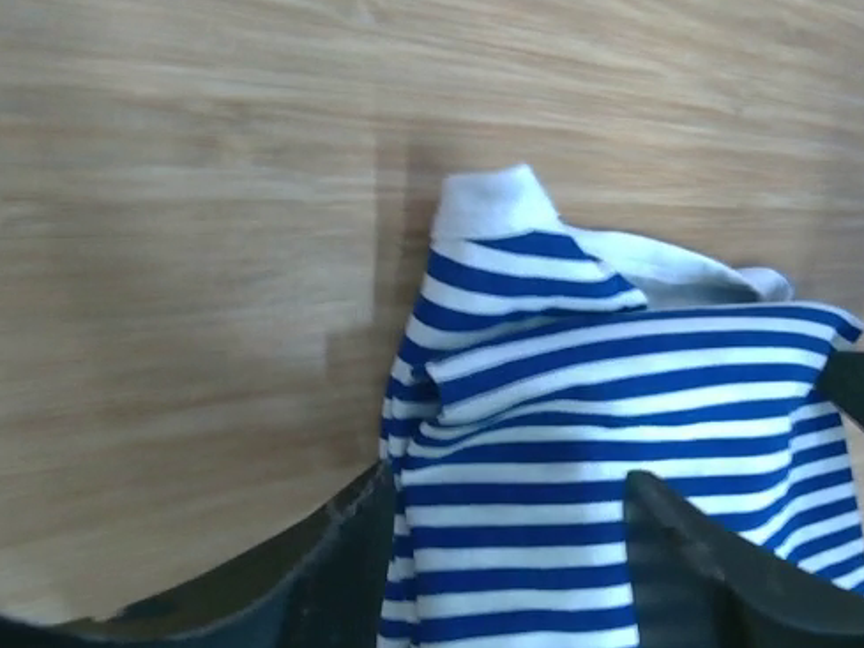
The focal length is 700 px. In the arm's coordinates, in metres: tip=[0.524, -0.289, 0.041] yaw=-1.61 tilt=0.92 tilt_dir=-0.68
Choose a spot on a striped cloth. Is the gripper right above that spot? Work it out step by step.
Striped cloth: pixel (564, 364)
Where the gripper would land: (494, 471)
Error right in the picture ≈ 0.017 m
Error up in the picture ≈ 0.023 m
Picture right, in the arm's axes = (cos(yaw), sin(yaw)) = (cos(-1.61), sin(-1.61)) = (-0.039, -0.999)
Picture up, in the arm's axes = (-sin(yaw), cos(yaw)) = (0.999, -0.039)
Move = error right * picture right + error up * picture up = 0.017 * (-0.039, -0.999) + 0.023 * (0.999, -0.039) = (0.022, -0.018) m
New position = tip + move = (0.524, -0.289) + (0.022, -0.018) = (0.546, -0.307) m
Length of the move = sqrt(0.022^2 + (-0.018)^2) = 0.028 m
Lined up (within 0.02 m)? 0.028 >= 0.02, so no
